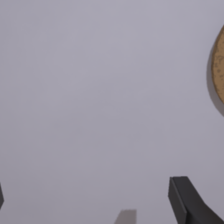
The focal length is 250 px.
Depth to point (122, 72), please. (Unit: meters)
Roughly 0.16m.

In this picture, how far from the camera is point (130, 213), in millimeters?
The camera is 203mm from point (130, 213).

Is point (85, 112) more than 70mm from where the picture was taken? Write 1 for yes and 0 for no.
1

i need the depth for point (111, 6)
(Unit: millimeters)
Somewhere near 145mm.

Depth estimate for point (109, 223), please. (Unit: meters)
I'd estimate 0.21m.

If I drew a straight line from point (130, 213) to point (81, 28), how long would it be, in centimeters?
About 14cm.

